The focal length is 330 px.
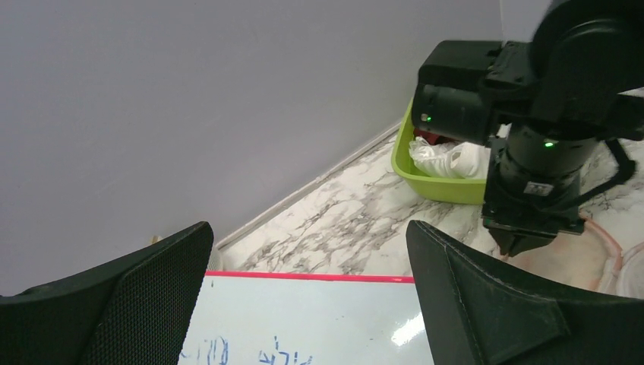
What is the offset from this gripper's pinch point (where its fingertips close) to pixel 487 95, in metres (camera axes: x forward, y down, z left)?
(0.070, -0.079, -0.116)

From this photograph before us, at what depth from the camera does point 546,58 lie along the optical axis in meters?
0.178

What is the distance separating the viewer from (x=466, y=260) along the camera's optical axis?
94 millimetres

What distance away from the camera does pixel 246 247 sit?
67.8cm

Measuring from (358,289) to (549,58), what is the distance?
23.9 centimetres

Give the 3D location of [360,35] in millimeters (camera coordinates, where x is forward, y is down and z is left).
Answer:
(651, -300, -70)

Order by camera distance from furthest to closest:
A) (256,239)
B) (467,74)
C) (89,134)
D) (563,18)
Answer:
(256,239) > (89,134) > (467,74) > (563,18)

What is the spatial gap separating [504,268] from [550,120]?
14.8 centimetres

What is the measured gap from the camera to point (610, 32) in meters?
0.147

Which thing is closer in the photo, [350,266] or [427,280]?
[427,280]

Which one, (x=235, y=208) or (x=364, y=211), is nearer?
(x=364, y=211)

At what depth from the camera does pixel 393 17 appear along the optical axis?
66.3 cm

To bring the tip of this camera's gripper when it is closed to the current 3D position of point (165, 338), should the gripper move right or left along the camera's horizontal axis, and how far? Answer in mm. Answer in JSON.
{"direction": "left", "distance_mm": 44}

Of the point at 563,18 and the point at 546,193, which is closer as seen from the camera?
the point at 563,18

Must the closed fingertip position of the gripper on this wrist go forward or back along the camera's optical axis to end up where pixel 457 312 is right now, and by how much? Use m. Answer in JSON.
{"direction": "back", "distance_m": 0.053}

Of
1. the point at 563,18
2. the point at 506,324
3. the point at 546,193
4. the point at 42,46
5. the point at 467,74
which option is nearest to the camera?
the point at 506,324

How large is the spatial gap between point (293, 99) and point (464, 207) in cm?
37.5

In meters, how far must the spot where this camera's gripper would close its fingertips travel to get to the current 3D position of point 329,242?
0.457

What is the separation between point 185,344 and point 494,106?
0.405 meters

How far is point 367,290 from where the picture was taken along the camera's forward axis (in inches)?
12.44

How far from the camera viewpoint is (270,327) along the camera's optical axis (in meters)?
0.348

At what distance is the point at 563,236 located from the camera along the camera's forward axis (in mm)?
439

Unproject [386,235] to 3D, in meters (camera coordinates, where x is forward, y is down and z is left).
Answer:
(0.558, 0.082, -0.104)

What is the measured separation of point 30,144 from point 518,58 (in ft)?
2.156

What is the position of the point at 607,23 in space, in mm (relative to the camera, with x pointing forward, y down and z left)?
(149, -74, -129)

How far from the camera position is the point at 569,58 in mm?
162

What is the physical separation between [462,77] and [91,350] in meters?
0.241
